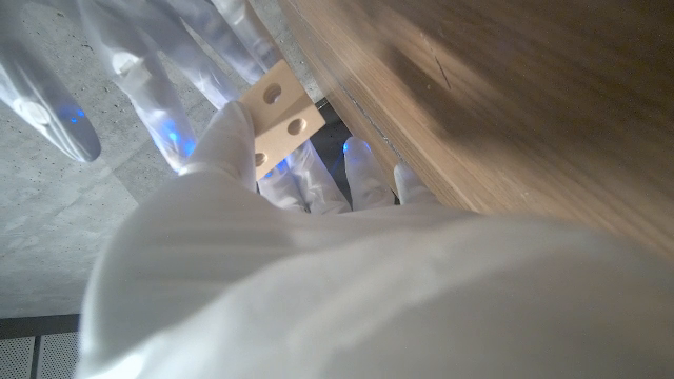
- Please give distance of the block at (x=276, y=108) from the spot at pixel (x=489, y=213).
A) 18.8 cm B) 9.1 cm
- A) 18.8 cm
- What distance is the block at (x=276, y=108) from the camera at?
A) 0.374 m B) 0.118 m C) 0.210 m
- B) 0.118 m
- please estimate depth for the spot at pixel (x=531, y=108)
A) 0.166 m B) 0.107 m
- B) 0.107 m
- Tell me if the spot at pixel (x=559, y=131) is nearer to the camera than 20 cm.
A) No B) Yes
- B) Yes
